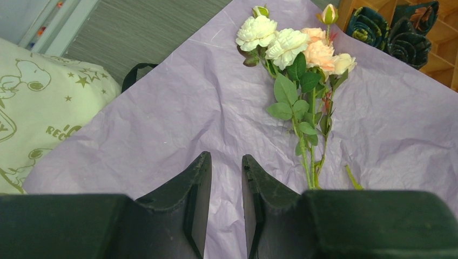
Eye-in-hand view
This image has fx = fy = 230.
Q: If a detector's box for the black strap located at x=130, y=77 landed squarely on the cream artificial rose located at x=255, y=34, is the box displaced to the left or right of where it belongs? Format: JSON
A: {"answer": "right"}
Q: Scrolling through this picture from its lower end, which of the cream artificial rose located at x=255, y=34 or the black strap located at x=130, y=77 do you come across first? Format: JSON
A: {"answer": "the black strap"}
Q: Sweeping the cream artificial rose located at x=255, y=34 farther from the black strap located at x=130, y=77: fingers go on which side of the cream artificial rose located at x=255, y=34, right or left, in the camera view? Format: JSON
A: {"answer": "left"}
